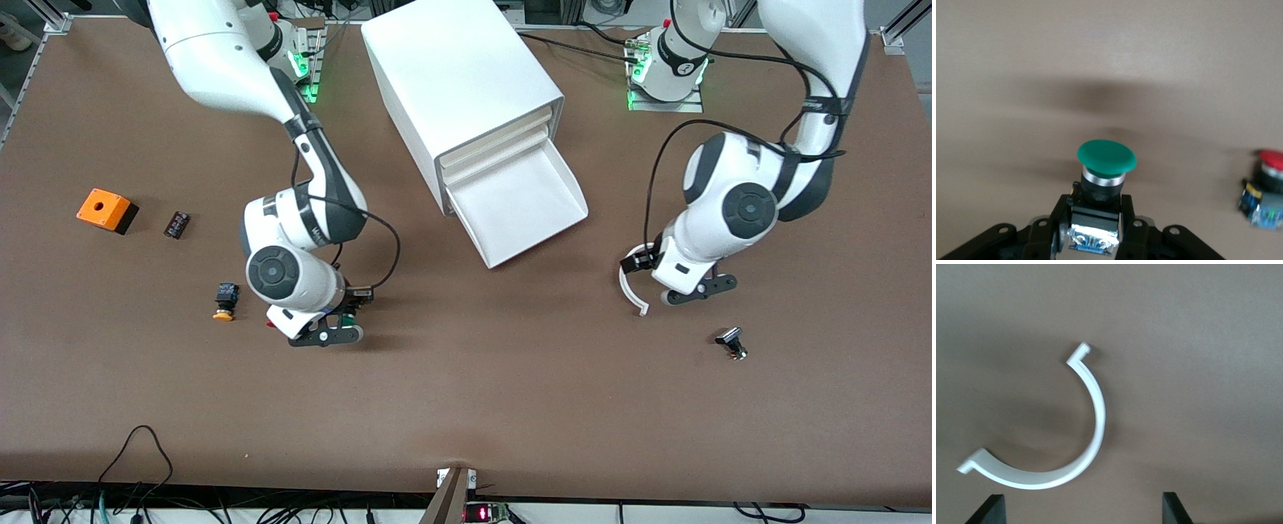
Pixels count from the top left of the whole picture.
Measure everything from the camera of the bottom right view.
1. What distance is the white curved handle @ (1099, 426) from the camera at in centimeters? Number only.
26.7
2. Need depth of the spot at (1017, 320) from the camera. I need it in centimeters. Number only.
26.4
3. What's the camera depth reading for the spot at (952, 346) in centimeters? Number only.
27.0
